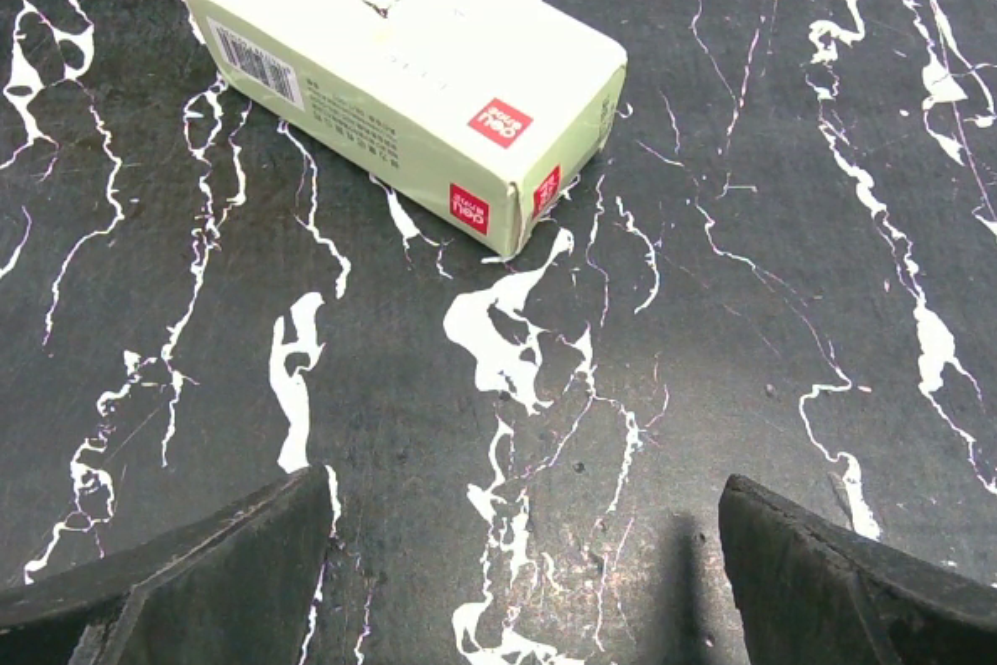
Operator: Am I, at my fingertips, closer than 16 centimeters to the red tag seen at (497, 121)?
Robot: yes
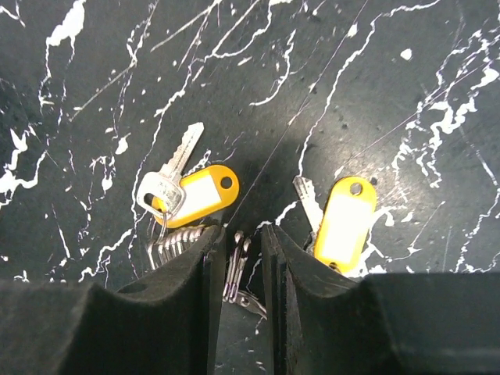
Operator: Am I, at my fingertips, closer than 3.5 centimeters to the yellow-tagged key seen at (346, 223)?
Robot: no
